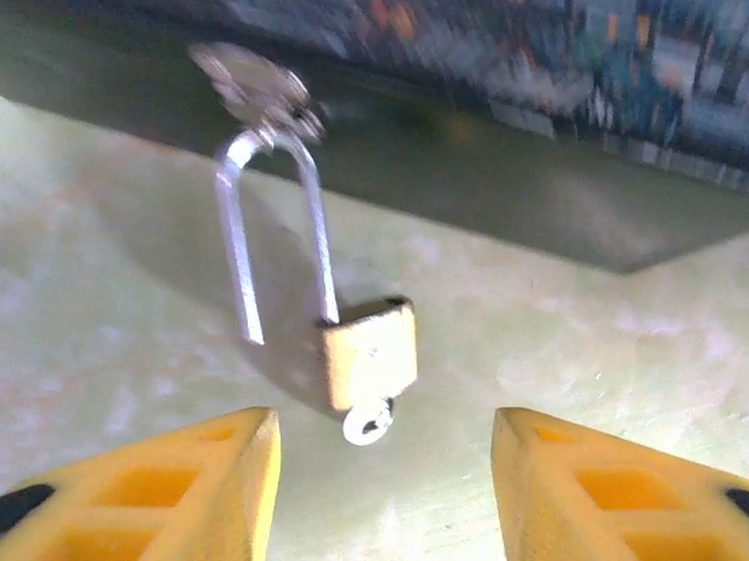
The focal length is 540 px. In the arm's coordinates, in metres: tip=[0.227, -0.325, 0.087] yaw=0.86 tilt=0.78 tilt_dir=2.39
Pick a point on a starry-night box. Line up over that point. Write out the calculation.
Starry-night box: pixel (516, 3)
Spot straight below the gripper: (376, 394)
Error right in the picture ~ 0.025 m
Error up in the picture ~ 0.074 m
Picture right, in the arm's axes = (cos(yaw), sin(yaw)) = (cos(0.86), sin(0.86)) = (0.652, 0.758)
Picture up, in the arm's axes = (-sin(yaw), cos(yaw)) = (-0.758, 0.652)
Move = error right * picture right + error up * picture up = 0.025 * (0.652, 0.758) + 0.074 * (-0.758, 0.652) = (-0.040, 0.067) m
Target = tip + move = (0.227, -0.325) + (-0.040, 0.067) = (0.187, -0.258) m
Length of the move = sqrt((-0.040)**2 + 0.067**2) = 0.078 m
Already lined up (within 0.02 m)? 0.078 >= 0.02, so no
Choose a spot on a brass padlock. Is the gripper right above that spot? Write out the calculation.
Brass padlock: pixel (368, 353)
Spot straight below the gripper: (376, 394)
Error right in the picture ~ -0.002 m
Error up in the picture ~ 0.011 m
Picture right, in the arm's axes = (cos(yaw), sin(yaw)) = (cos(0.86), sin(0.86)) = (0.652, 0.758)
Picture up, in the arm's axes = (-sin(yaw), cos(yaw)) = (-0.758, 0.652)
Move = error right * picture right + error up * picture up = -0.002 * (0.652, 0.758) + 0.011 * (-0.758, 0.652) = (-0.010, 0.006) m
Target = tip + move = (0.227, -0.325) + (-0.010, 0.006) = (0.217, -0.319) m
Length of the move = sqrt((-0.010)**2 + 0.006**2) = 0.012 m
Lined up (within 0.02 m)? 0.012 < 0.02, so yes
